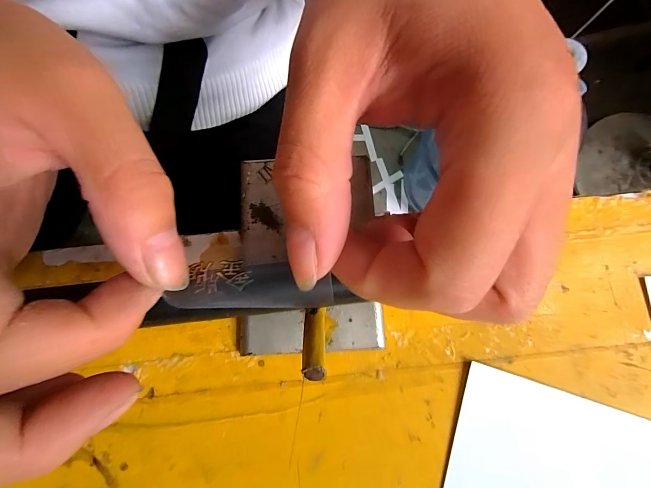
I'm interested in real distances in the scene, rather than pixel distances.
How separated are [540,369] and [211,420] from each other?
5.20 inches

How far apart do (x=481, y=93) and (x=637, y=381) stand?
0.144m

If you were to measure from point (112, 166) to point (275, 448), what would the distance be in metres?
0.112

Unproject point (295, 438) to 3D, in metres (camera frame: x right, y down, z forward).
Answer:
(-0.011, 0.075, 0.128)

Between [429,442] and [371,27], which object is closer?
[371,27]

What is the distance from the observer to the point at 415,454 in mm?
127

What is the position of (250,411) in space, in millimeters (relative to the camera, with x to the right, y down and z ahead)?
(-29, 65, 130)

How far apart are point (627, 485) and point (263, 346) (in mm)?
180

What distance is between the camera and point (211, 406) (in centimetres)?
13.0

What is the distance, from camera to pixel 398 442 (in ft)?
0.422

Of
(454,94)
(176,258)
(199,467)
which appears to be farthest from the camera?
(199,467)

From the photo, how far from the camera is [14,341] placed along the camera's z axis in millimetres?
66

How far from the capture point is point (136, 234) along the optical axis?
8.5 centimetres

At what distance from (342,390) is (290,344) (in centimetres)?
2.8

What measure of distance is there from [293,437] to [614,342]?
5.34 inches

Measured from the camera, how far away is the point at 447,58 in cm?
6.8

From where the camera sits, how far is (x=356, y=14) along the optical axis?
7.6 centimetres

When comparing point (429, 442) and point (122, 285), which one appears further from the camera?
point (429, 442)

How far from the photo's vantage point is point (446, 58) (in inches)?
2.70

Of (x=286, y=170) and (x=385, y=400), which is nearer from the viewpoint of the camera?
(x=286, y=170)

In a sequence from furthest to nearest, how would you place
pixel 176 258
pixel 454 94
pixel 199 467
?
pixel 199 467
pixel 176 258
pixel 454 94

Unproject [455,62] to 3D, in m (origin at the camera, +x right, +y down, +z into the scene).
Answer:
(0.026, -0.036, 0.067)

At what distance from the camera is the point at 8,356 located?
0.065 metres
